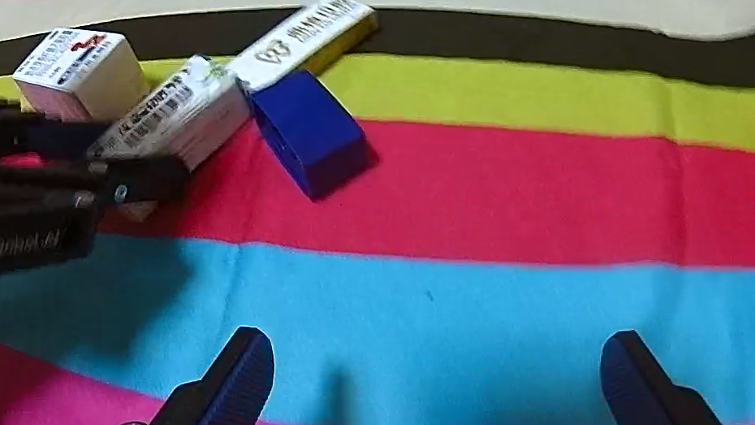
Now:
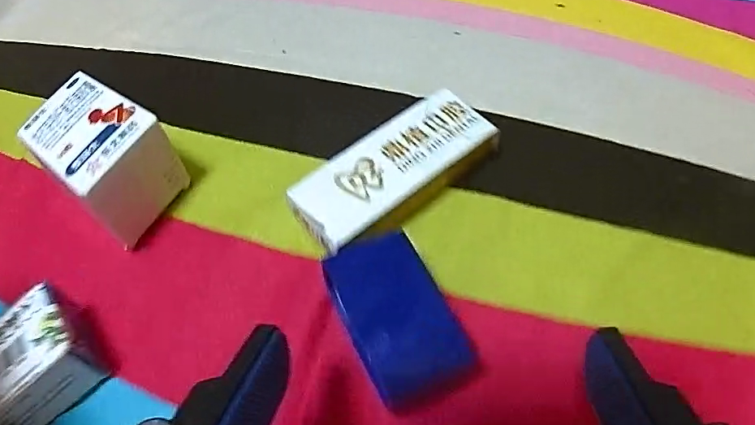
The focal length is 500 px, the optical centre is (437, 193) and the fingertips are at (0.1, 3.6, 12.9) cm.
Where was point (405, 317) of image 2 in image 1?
[310, 116]
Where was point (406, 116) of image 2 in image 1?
[304, 11]
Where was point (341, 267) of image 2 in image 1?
[263, 98]
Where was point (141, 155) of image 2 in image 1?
[114, 63]
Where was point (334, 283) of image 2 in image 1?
[260, 106]
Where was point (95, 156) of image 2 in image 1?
[80, 67]
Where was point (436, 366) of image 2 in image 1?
[336, 143]
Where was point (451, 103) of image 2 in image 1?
out of view
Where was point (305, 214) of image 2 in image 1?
[235, 78]
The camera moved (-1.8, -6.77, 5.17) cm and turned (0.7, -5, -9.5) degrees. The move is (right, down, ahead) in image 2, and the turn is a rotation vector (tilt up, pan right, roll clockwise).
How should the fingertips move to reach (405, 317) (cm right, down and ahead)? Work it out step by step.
Same point in image 1: (310, 116)
Lens distortion: small
With the camera's turn undone = (310, 116) rotated by (-0.7, 5, 9.5) degrees = (369, 108)
Shift in y = 108 - 317 = -209 px
Pixels from centre = 108 - 193 = -85 px
Depth = (focal length × move down - pixels from centre × move ahead) / shift = (500 × (-6.77) - (-85) × 5.17) / (-209) = (-3385 - (-439.45)) / (-209) = -2945.55 / (-209) = 14.1 cm
Right of the camera = (x - centre x) × depth / focal length = (405 - 437) × 14.1 / 500 = -0.9 cm
Down from the camera = (y - centre y) × depth / focal length = (317 - 193) × 14.1 / 500 = 3.5 cm
Offset = (right, down, depth) - fingertips = (-0.9, 3.5, 14.1) - (0.1, 3.6, 12.9) = (-1.0, -0.1, 1.2) cm
Is that point where the fingertips would close? maybe
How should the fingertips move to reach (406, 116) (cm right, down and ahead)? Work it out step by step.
Same point in image 1: (304, 11)
Lens distortion: too large to triangulate
Estimated depth ≈ 18.7 cm
Right of the camera = (x - centre x) × depth / focal length = (406 - 437) × 18.7 / 500 = -1.2 cm
Down from the camera = (y - centre y) × depth / focal length = (116 - 193) × 18.7 / 500 = -2.9 cm
Offset = (right, down, depth) - fingertips = (-1.2, -2.9, 18.7) - (0.1, 3.6, 12.9) = (-1.3, -6.5, 5.8) cm
Is that point where the fingertips would close? no
